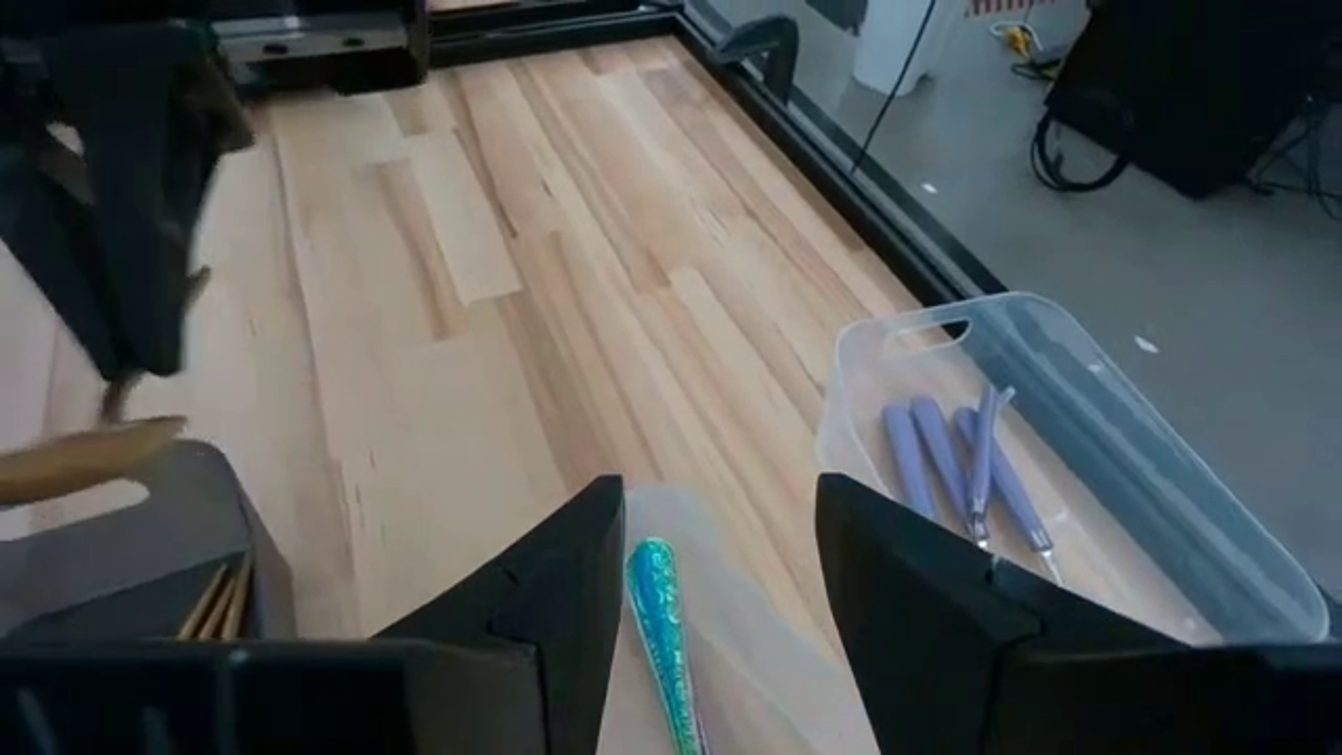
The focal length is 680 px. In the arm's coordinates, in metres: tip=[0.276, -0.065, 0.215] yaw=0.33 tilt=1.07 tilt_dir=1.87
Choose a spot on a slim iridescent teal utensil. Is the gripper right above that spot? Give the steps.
Slim iridescent teal utensil: pixel (651, 565)
Spot straight below the gripper: below the picture
Offset right in the picture ≈ -0.007 m
Offset up in the picture ≈ 0.074 m
Picture right, in the arm's axes = (cos(yaw), sin(yaw)) = (cos(0.33), sin(0.33)) = (0.946, 0.324)
Picture up, in the arm's axes = (-sin(yaw), cos(yaw)) = (-0.324, 0.946)
Move = offset right · picture right + offset up · picture up = -0.007 · (0.946, 0.324) + 0.074 · (-0.324, 0.946) = (-0.031, 0.068) m
Target = tip + move = (0.276, -0.065) + (-0.031, 0.068) = (0.245, 0.003) m
Length of the move = √((-0.031)² + 0.068²) = 0.075 m
Lined up (within 0.02 m)? 0.075 ≥ 0.02, so no
